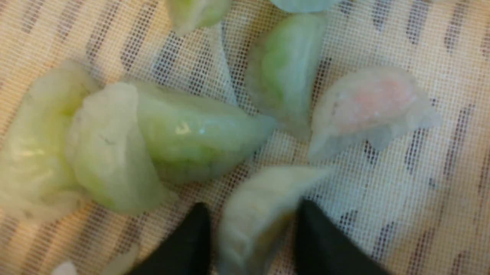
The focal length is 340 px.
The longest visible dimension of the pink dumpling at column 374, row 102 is 30 millimetres.
